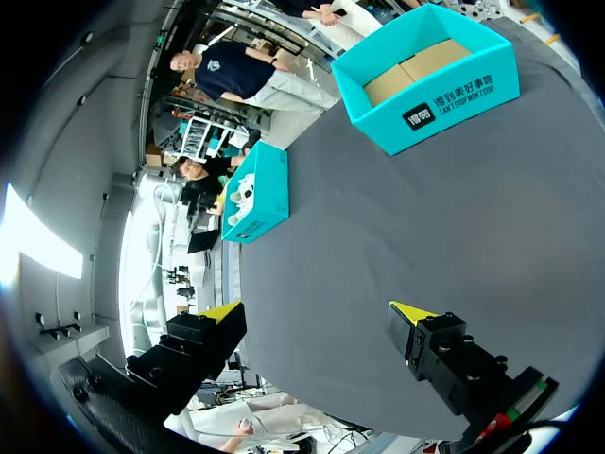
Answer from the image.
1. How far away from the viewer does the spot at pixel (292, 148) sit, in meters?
0.742
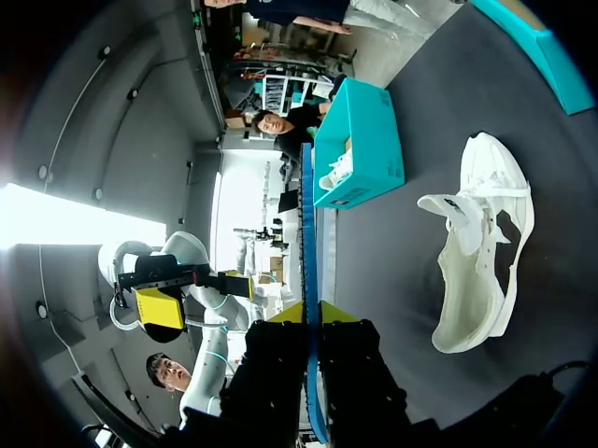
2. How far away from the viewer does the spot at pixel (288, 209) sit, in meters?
1.604
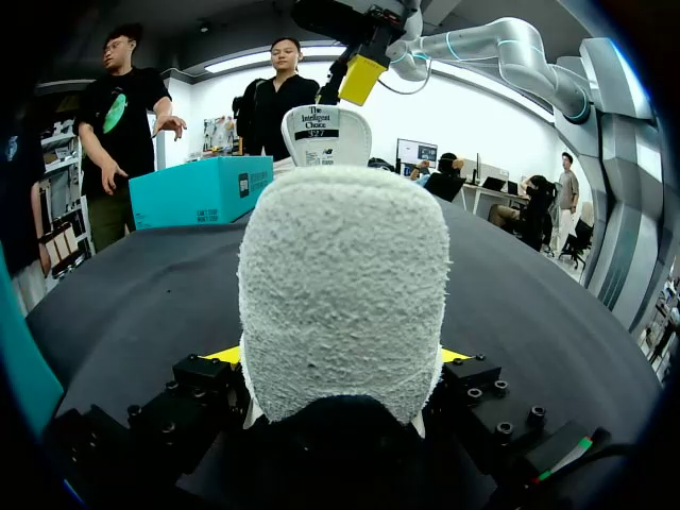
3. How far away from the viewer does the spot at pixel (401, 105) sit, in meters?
2.554
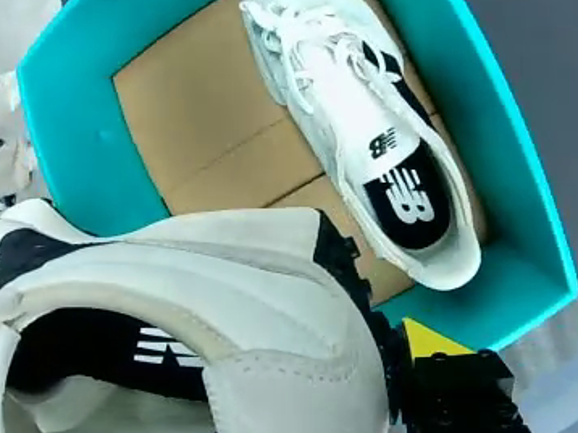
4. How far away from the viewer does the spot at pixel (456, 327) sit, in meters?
0.234
